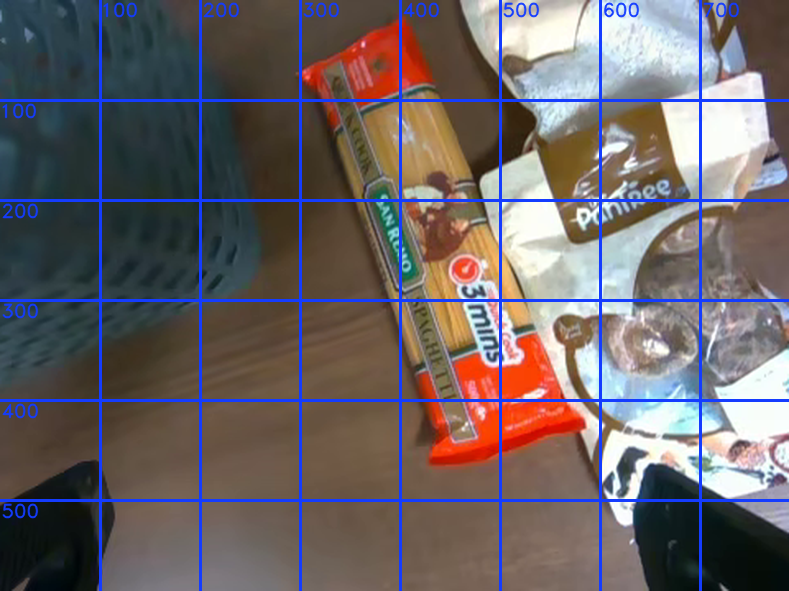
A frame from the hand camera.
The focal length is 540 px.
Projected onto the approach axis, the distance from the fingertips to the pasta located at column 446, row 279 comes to 245 mm.
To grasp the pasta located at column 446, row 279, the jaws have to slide right.
